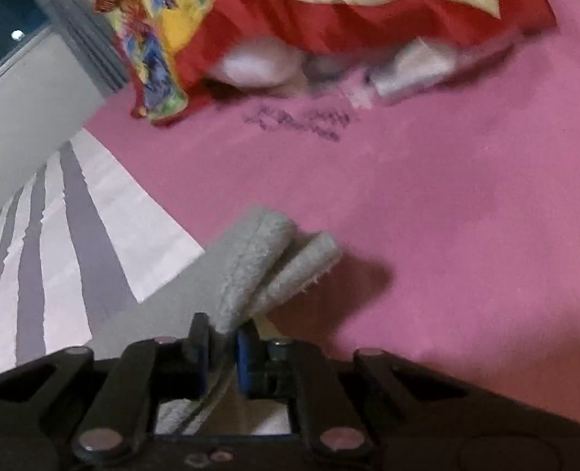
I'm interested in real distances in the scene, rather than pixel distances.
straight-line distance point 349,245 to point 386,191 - 4 centimetres
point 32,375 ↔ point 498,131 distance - 26 centimetres
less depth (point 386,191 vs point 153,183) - point 386,191
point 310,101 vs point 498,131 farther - point 310,101
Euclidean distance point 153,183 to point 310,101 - 19 centimetres
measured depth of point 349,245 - 23 centimetres
